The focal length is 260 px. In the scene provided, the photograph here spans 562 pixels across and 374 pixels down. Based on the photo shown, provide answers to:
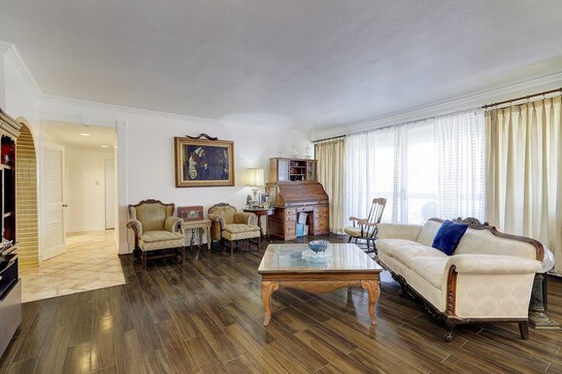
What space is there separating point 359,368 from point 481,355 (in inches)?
35.6

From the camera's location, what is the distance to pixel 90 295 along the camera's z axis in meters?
3.03

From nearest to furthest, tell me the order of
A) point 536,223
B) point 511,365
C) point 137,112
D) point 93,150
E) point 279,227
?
point 511,365 < point 536,223 < point 137,112 < point 279,227 < point 93,150

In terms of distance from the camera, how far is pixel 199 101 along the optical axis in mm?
4435

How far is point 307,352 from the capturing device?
6.12 ft

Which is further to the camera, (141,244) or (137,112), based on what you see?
(137,112)

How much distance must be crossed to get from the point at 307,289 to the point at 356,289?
103 cm

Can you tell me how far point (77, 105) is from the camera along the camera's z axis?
14.7 feet

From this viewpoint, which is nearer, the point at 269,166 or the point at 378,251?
the point at 378,251

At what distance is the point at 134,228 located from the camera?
4214mm

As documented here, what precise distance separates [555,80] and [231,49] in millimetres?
4108

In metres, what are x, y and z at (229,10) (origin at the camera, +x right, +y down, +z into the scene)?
(-0.41, -1.42, 2.16)

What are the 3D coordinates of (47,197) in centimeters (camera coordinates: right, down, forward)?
(-384, 18, 452)

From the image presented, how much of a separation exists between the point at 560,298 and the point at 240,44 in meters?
4.26

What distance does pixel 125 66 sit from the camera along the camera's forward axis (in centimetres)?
318

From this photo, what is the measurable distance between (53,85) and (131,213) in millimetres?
2098

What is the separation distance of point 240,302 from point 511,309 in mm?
2373

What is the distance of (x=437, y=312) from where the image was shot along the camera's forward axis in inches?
80.7

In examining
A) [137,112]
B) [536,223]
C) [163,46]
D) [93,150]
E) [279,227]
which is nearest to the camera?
[163,46]

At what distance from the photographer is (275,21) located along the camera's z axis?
2279 millimetres

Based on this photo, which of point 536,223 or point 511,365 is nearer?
point 511,365

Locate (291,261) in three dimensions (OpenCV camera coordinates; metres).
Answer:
(0.11, 0.75, 2.61)

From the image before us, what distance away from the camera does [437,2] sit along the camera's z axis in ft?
6.56
